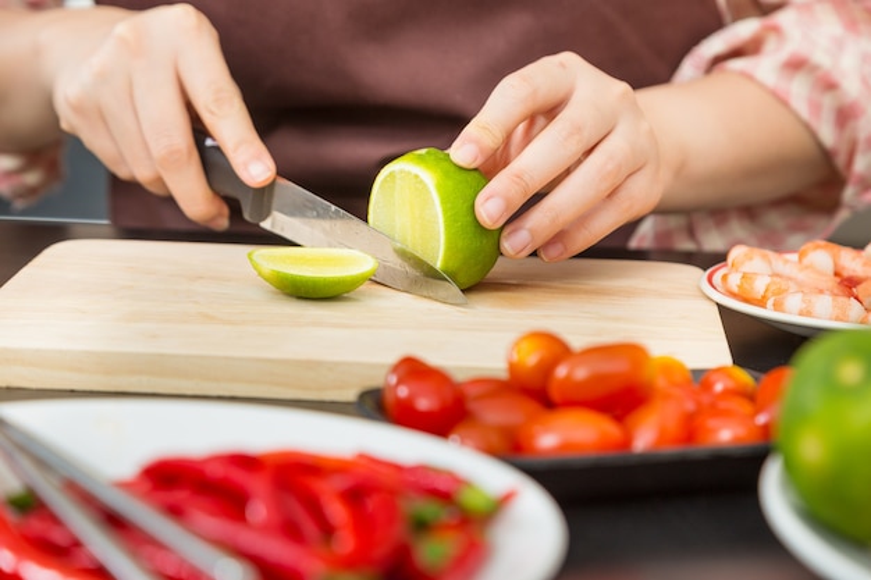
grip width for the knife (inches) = 0.8
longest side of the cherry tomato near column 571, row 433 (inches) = 1.3
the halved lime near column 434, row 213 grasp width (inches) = 1.8
